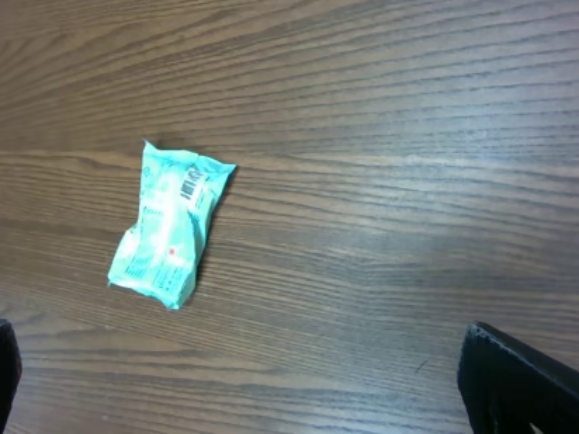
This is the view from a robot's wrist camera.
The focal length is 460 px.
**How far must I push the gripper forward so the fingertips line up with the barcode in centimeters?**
26.0 centimeters

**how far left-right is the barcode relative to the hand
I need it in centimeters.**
left 3.5 centimeters

